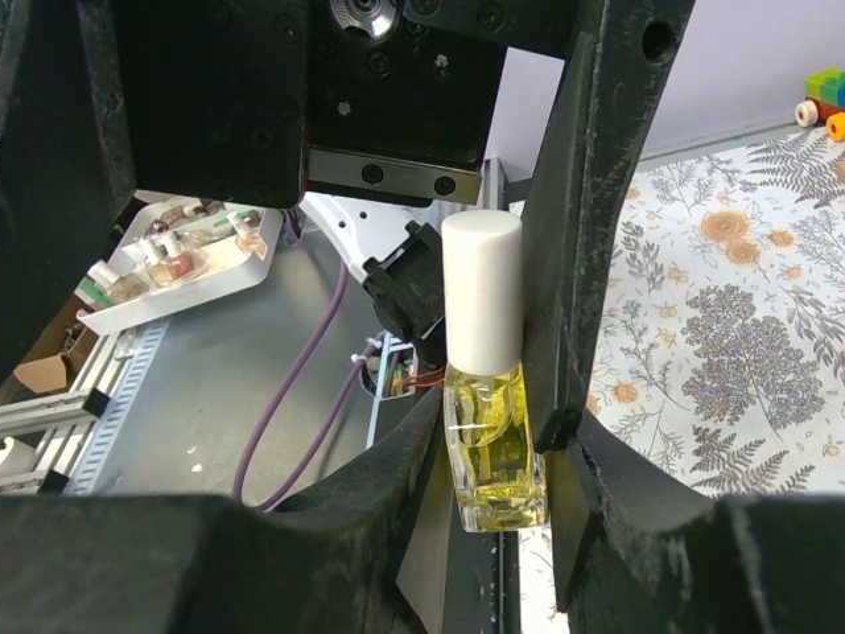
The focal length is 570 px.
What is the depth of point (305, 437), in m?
0.573
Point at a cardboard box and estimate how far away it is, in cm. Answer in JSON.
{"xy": [52, 363], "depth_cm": 179.9}
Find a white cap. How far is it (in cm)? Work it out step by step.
Pixel: (483, 317)
Endpoints: (480, 210), (485, 375)
Size in pixels = √((485 − 480)² + (375 − 210)²) = 165 px
Real size ≈ 3.2 cm
Distance from the camera = focal length × real size ÷ size in pixels = 570 × 3.2 ÷ 165 = 11.1 cm
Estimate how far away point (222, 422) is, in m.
0.623
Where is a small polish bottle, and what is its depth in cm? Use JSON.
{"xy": [251, 243], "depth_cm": 74.3}
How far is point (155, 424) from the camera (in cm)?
65.2
